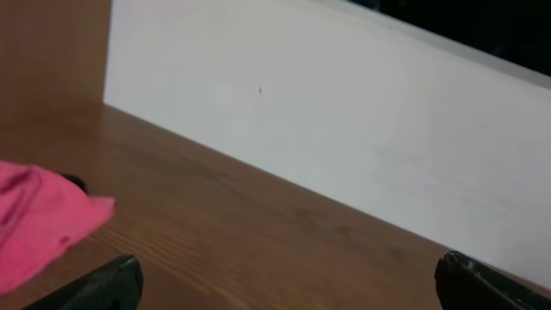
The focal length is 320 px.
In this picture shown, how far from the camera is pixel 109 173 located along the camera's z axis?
0.538m

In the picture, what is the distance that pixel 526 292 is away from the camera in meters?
0.063

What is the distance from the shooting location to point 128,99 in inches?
29.21

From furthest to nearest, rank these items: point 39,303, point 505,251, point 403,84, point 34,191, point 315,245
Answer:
1. point 505,251
2. point 403,84
3. point 315,245
4. point 34,191
5. point 39,303

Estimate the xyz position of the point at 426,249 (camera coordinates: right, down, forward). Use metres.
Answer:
(0.309, 0.193, 0.624)

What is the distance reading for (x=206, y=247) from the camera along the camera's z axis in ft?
1.490

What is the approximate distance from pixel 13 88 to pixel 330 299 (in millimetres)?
622

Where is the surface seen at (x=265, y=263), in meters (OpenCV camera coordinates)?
(-0.014, 0.158, 0.461)

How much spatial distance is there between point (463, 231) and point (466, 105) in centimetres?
26.6

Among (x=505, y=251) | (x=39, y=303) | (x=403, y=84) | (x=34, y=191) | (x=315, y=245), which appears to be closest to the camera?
(x=39, y=303)

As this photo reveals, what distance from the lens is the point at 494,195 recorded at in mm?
594

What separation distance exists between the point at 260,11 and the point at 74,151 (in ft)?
1.383

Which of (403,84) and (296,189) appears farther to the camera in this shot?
(296,189)

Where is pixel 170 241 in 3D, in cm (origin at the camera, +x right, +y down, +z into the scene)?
(-14.6, 12.1, 44.4)

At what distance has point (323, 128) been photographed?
641 mm

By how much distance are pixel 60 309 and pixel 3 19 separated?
621 mm

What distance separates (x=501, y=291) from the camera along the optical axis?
0.215ft

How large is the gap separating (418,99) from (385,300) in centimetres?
35.7

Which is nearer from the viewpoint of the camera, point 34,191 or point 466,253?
point 34,191

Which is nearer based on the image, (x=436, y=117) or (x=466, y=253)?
(x=436, y=117)

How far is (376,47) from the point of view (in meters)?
0.566

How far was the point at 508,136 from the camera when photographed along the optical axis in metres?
0.553

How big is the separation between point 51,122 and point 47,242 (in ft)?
1.087
